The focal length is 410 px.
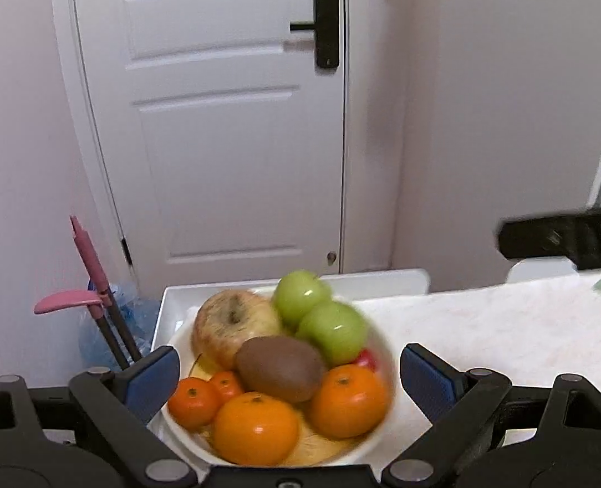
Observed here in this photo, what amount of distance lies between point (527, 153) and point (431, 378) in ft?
2.13

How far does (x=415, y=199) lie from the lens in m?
1.21

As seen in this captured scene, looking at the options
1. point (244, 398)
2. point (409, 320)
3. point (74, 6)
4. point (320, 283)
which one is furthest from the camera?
point (74, 6)

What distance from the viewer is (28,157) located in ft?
2.74

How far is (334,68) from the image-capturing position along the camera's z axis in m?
1.10

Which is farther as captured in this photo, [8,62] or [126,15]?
[126,15]

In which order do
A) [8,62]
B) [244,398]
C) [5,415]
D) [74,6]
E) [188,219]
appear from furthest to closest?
[188,219]
[74,6]
[8,62]
[244,398]
[5,415]

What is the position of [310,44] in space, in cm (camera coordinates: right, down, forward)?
(2.9, -56.0, 106.6)

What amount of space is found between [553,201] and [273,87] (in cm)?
82.6

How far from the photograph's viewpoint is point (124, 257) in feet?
4.50

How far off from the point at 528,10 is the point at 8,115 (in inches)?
41.63

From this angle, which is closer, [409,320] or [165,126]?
[409,320]

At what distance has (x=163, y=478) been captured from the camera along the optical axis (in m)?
0.06

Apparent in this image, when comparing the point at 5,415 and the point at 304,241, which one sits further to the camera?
the point at 304,241

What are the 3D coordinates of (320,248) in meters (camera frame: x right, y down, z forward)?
(0.071, 0.018, 1.456)

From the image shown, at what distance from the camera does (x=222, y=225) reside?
1359mm

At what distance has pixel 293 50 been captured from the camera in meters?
1.07

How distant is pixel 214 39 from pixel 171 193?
0.51 meters

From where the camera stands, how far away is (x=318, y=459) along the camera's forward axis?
0.27 m

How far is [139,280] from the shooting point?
56.77 inches

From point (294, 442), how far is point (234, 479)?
0.733ft

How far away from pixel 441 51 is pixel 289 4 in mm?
430

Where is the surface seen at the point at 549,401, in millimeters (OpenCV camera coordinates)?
(57, 35, 77)
